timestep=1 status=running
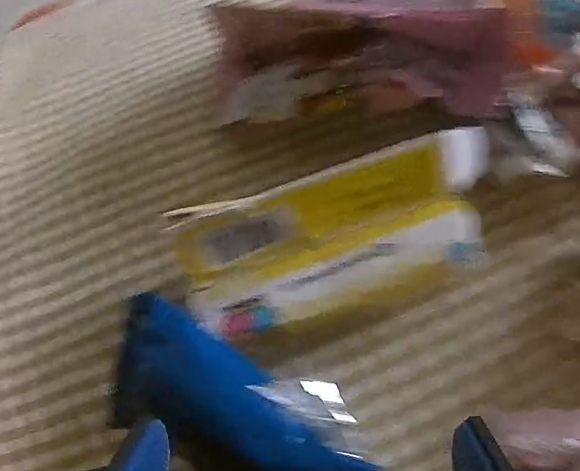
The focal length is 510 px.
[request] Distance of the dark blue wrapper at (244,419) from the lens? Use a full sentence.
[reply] The range from the camera to the dark blue wrapper at (244,419) is 16.2 cm.
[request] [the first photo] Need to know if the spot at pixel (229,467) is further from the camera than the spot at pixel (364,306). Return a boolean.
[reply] False
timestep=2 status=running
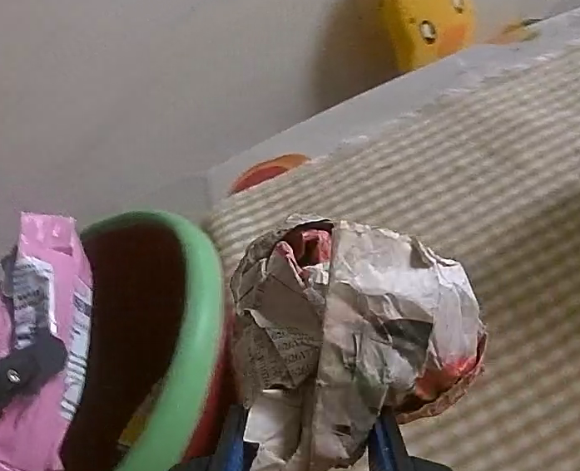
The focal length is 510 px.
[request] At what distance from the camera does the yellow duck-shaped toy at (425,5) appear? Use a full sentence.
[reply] The estimated depth of the yellow duck-shaped toy at (425,5) from the camera is 66.1 cm.
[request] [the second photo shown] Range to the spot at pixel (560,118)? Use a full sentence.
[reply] From the lens, the spot at pixel (560,118) is about 30.8 cm away.
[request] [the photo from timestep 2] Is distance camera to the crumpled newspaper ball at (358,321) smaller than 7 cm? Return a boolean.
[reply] False
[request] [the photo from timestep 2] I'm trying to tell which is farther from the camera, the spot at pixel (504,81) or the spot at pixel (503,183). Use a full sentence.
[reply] Comparing how far the spot at pixel (504,81) and the spot at pixel (503,183) are from the camera, the farther is the spot at pixel (504,81).
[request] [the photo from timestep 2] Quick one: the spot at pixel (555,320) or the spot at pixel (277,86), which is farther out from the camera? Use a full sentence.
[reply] In terms of distance to the camera, between the spot at pixel (277,86) and the spot at pixel (555,320) the larger belongs to the spot at pixel (277,86).
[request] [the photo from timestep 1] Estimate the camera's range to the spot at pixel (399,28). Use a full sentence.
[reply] The distance between the lens and the spot at pixel (399,28) is 20.9 cm.
